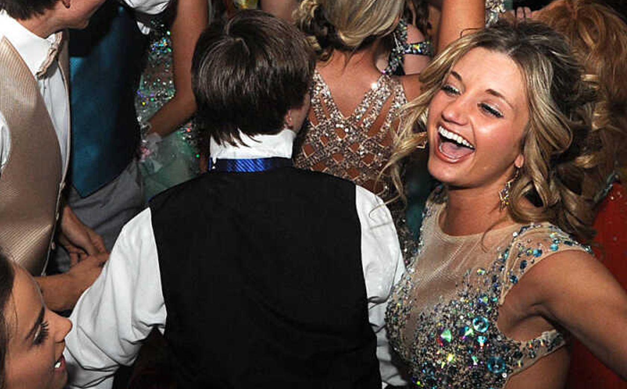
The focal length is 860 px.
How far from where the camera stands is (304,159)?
2.33 metres

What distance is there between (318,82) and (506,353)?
0.99 m

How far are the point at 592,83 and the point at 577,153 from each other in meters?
0.14

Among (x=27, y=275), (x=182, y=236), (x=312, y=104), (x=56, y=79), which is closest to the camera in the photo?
(x=27, y=275)

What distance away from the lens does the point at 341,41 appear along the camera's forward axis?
7.37ft

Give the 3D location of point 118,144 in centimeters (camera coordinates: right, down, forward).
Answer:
(-57, -15, 245)

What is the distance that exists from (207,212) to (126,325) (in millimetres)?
277

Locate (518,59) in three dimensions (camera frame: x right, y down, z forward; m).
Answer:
(0.37, -0.25, 1.62)

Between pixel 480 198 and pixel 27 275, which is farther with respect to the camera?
pixel 480 198

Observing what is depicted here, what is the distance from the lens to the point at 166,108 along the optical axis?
2.62 m

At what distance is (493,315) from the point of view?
59.4 inches

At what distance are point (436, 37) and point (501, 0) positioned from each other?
0.31 metres

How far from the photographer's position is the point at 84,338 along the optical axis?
165cm

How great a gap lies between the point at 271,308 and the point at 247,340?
0.07 metres

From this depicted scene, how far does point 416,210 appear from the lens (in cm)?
250

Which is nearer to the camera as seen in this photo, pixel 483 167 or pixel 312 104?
pixel 483 167

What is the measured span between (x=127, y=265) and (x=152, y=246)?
0.07 metres

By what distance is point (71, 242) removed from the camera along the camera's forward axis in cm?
229

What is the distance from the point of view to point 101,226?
2.46 m

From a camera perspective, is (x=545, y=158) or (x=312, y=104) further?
(x=312, y=104)

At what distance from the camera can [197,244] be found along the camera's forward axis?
58.7 inches

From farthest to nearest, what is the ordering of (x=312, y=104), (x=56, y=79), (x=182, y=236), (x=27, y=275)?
(x=312, y=104), (x=56, y=79), (x=182, y=236), (x=27, y=275)

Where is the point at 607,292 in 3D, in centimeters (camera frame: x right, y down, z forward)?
(44, 14, 136)
